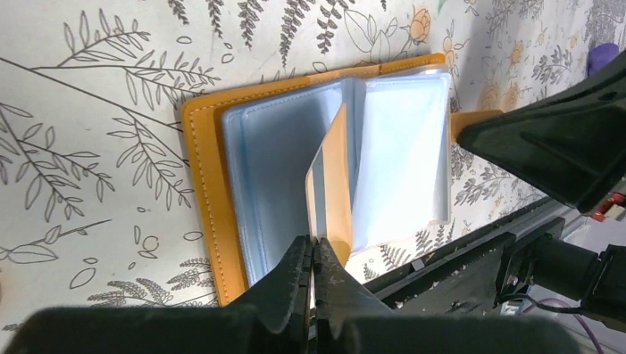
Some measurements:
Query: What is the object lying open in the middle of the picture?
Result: It is a wallet with an orange-yellow outside and a pale blue inside.
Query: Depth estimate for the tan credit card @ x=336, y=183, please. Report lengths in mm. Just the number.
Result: 169
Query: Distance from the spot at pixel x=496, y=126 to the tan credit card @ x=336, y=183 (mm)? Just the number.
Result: 124
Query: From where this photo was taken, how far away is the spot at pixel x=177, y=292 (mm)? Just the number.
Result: 150
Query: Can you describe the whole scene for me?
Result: An open orange-yellow wallet with a pale blue lining lies on a white surface printed with leaves and branches. A tan-orange card stands up from the middle of it, with the dark tip of a gripper right at the card. More black gripper parts and some wires show on the right, and a bit of something purple is near the upper right edge.
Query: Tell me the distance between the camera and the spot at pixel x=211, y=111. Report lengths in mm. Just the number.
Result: 137
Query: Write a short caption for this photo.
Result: A black gripper reaches for a tan-orange card in an open wallet on a leaf-patterned surface.
